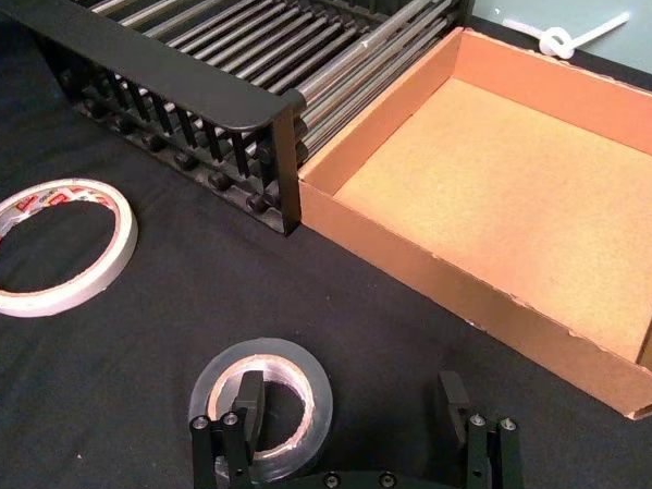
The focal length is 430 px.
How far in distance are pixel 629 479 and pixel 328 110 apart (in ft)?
0.74

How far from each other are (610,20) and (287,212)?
32.1 centimetres

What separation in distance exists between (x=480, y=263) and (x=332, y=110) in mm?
122

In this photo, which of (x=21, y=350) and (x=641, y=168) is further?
(x=641, y=168)

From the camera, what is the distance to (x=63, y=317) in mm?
228

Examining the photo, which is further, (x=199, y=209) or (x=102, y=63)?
(x=199, y=209)

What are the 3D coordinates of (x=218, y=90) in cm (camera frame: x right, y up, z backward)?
(-4.9, 7.1, -20.0)

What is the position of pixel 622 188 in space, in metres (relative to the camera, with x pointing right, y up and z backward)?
(0.195, 0.037, -0.276)

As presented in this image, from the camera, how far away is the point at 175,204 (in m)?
0.27

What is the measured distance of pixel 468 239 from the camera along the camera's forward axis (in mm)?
255

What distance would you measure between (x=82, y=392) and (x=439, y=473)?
0.17 meters

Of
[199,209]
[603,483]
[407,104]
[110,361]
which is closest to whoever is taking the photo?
[603,483]

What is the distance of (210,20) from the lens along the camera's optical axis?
38.9 cm

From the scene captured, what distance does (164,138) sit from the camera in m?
0.28

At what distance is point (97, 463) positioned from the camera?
0.607ft

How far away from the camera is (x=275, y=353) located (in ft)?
0.64

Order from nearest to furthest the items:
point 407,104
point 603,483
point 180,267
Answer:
1. point 603,483
2. point 180,267
3. point 407,104

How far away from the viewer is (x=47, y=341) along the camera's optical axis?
0.719 ft

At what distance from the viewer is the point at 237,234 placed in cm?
25.9

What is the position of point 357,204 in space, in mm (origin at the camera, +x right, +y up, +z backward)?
(20, 25, -272)

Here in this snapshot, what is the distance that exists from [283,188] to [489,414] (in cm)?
15.0

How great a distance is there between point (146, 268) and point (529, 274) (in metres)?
0.22
